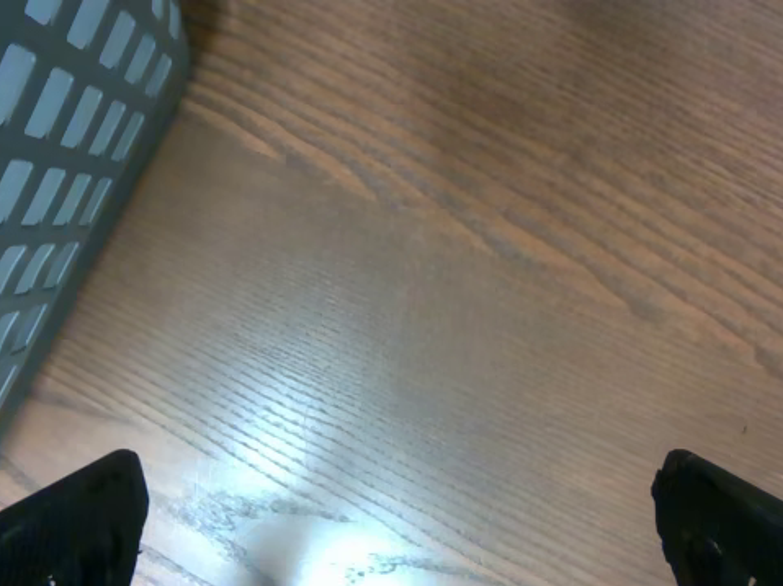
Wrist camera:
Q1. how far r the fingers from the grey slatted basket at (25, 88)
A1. 18.0 centimetres

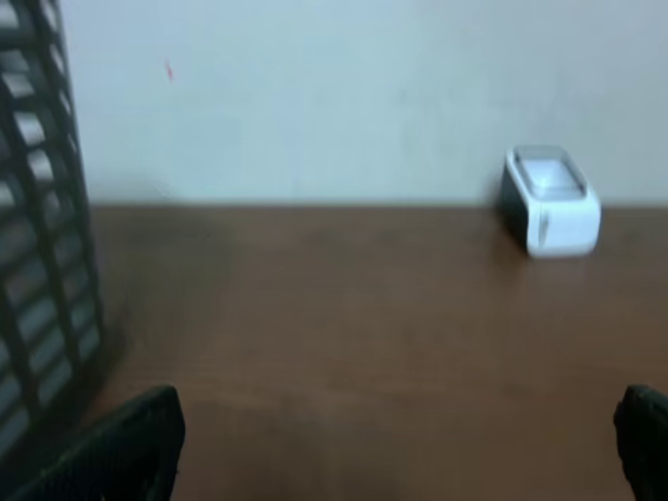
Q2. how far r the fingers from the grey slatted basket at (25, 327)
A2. 23.3 centimetres

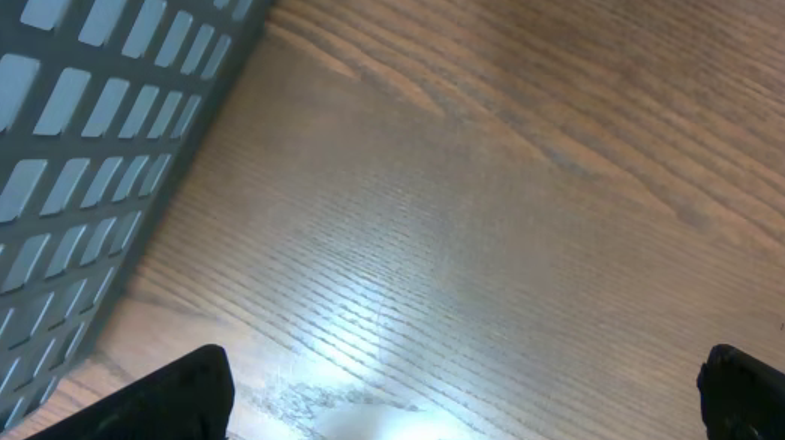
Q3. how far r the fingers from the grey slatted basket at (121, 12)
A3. 18.0 centimetres

